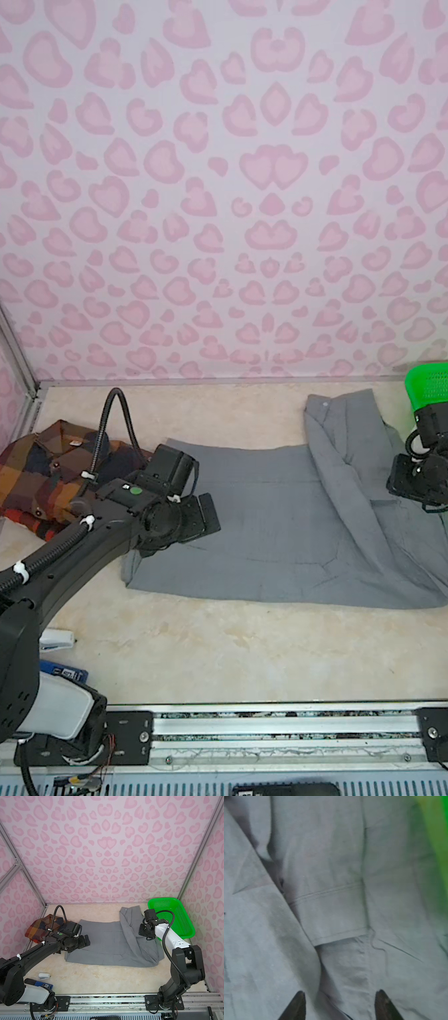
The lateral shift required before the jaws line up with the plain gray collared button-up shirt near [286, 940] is 56mm to the left.
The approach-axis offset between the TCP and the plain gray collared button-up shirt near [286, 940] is 79mm.
